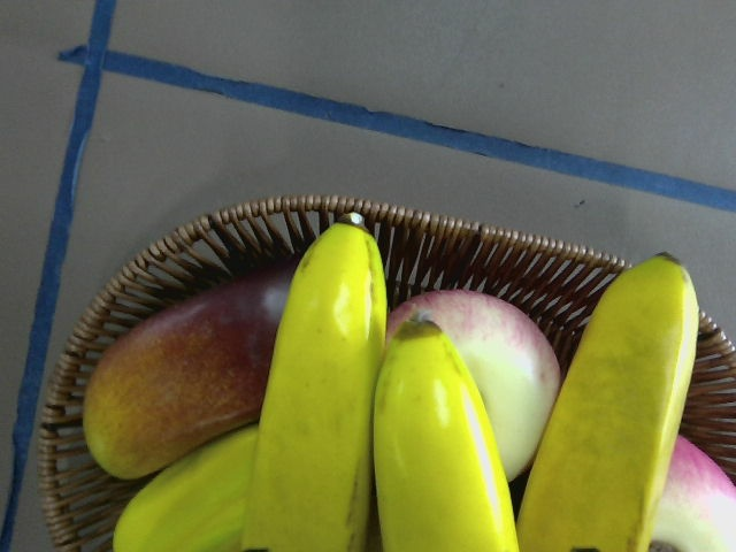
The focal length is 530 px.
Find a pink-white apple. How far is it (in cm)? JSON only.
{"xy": [507, 353], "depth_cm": 18.8}
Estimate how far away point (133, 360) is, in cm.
19.9
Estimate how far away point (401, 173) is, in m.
0.26
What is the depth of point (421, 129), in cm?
25.6
